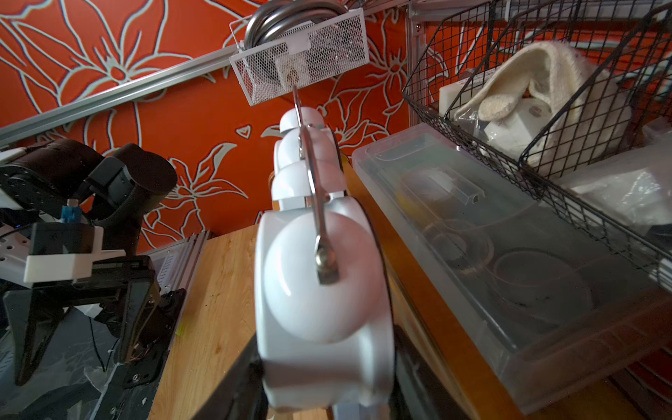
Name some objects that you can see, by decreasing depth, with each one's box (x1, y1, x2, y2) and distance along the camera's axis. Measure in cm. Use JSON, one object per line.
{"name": "white mesh basket", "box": [230, 8, 369, 106], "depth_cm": 43.6}
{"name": "clear plastic bag", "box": [455, 98, 552, 160], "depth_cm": 21.4}
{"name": "white cloth", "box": [456, 41, 631, 176], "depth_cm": 17.9}

